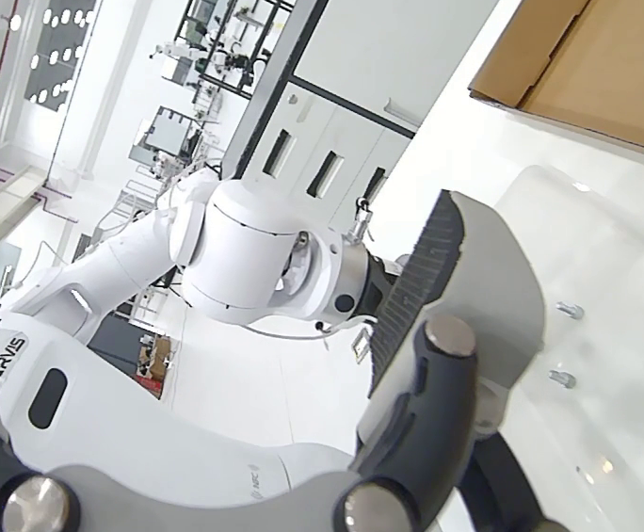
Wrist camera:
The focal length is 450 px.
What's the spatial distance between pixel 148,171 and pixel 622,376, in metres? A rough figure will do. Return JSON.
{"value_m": 5.56}
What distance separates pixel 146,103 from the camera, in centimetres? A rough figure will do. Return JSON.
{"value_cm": 532}
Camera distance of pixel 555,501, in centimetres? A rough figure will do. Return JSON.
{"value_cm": 42}
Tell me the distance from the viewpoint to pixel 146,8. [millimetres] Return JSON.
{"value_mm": 4963}
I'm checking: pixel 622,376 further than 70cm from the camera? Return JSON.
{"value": false}
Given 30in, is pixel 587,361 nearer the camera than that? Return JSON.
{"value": true}
